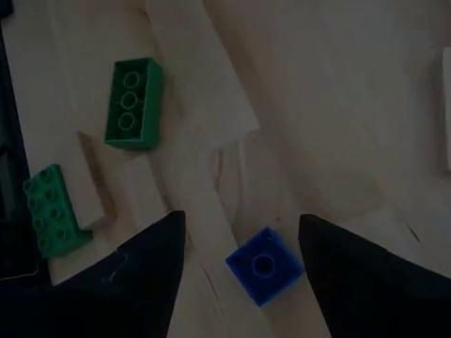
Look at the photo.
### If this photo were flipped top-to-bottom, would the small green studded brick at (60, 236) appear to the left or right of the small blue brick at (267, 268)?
left

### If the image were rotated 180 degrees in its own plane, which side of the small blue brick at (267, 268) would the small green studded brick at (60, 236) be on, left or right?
right

